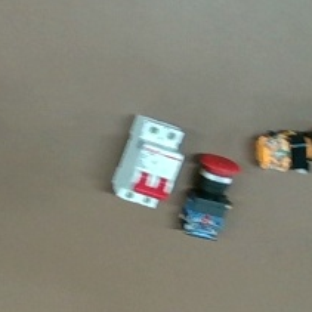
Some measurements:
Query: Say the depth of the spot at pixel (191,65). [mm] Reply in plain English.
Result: The spot at pixel (191,65) is at a depth of 558 millimetres.
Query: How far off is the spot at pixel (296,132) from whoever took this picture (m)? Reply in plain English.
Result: Looking through the camera, the spot at pixel (296,132) is about 0.578 metres away.
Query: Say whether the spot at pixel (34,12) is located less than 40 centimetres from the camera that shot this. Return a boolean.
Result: false
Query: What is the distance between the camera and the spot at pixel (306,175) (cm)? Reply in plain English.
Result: The spot at pixel (306,175) is at a depth of 60.5 centimetres.
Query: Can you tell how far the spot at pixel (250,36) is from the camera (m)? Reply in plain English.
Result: The spot at pixel (250,36) sits 0.561 metres from the camera.
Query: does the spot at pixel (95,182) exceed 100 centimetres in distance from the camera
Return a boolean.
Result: false
